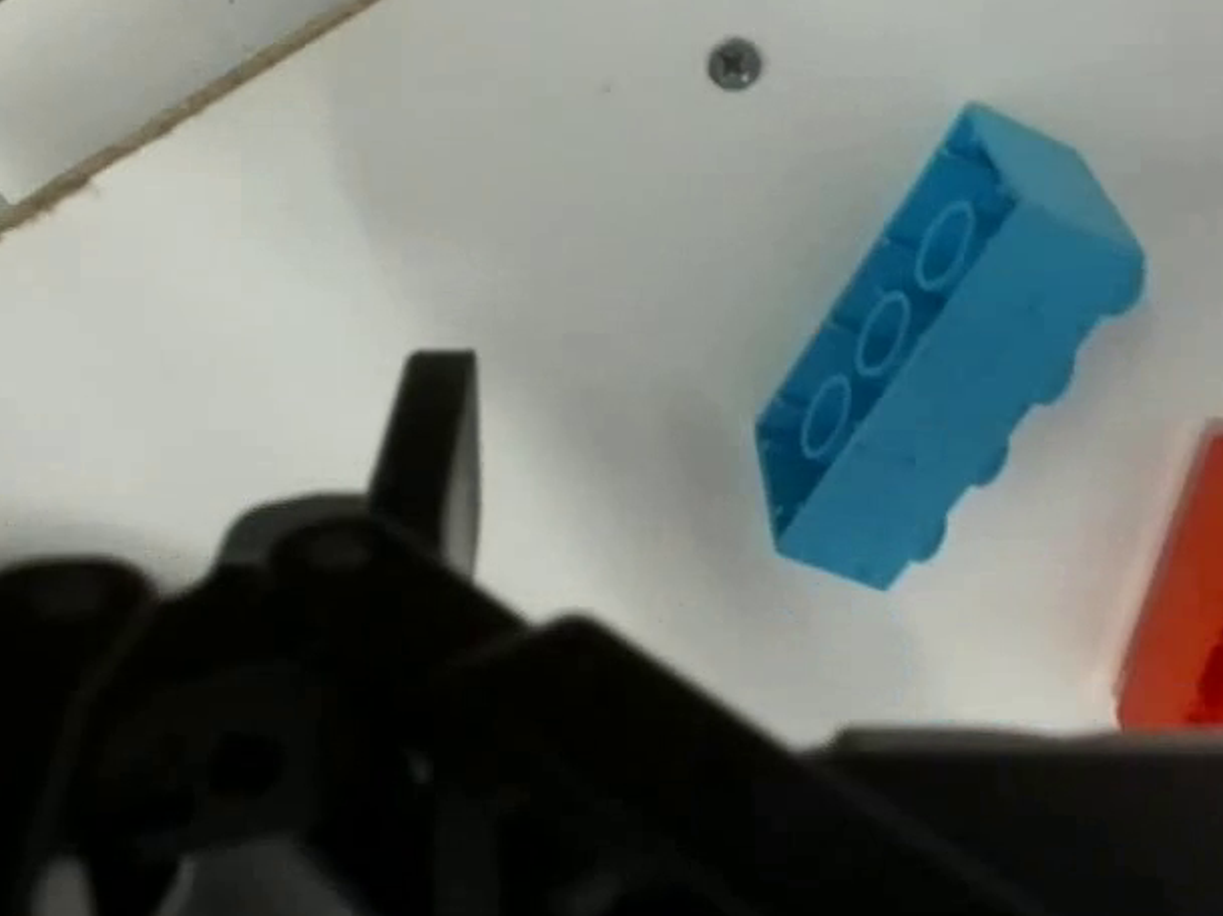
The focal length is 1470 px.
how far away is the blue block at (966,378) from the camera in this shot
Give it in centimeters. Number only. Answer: 19.8
